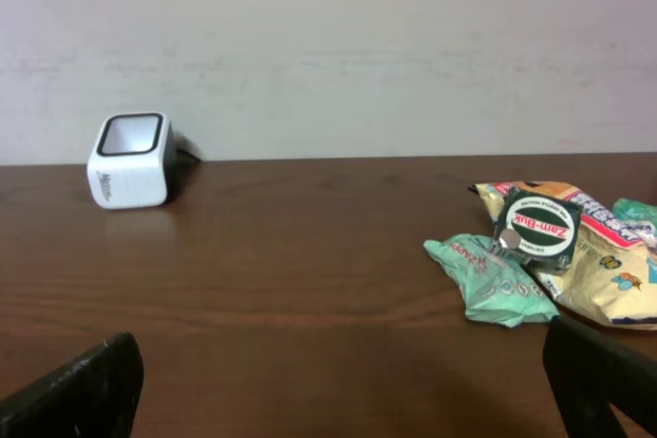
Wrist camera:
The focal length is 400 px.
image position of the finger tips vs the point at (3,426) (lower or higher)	Higher.
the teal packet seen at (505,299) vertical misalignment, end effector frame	Down 11.5 cm.
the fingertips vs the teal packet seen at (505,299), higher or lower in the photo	Lower.
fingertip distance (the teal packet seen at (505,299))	25.3 cm.
